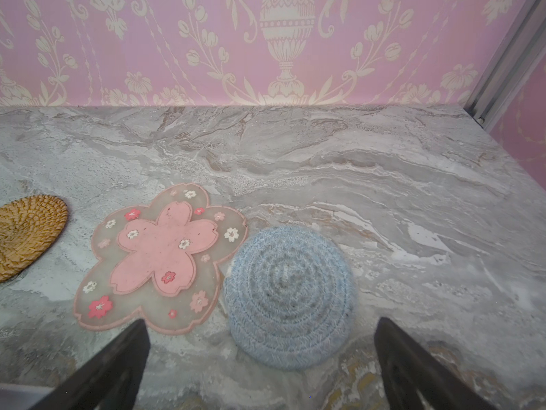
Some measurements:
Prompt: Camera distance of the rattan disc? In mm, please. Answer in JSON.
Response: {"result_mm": 231}

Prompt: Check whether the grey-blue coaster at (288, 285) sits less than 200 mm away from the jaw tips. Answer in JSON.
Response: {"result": true}

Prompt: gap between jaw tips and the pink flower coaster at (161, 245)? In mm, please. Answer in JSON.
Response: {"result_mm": 157}

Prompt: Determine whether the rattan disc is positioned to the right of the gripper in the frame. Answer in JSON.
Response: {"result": false}

